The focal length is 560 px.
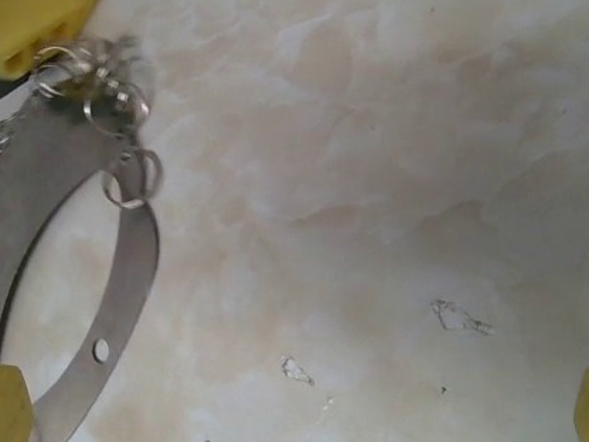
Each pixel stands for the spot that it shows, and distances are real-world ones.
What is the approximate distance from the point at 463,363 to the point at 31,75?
213 mm

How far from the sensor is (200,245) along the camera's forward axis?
196 millimetres

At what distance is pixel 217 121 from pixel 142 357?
89 mm

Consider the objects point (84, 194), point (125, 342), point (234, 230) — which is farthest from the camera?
point (84, 194)

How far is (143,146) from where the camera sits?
0.711 ft

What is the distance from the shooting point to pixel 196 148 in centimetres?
20.2

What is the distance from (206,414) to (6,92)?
0.159 meters

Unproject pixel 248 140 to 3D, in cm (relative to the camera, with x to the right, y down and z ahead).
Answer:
(-1.6, -2.8, 19.0)

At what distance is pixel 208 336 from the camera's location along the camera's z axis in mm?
189

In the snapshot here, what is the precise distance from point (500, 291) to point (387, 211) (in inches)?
1.48

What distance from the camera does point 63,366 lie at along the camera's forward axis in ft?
0.743

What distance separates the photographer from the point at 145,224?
0.211 m

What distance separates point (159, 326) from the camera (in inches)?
7.94

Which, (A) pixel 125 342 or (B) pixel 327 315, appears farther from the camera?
(A) pixel 125 342

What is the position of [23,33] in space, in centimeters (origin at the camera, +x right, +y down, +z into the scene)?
(-11.1, -7.7, 22.3)

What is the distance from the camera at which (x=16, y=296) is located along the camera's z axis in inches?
9.78

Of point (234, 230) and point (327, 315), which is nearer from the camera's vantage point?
point (327, 315)
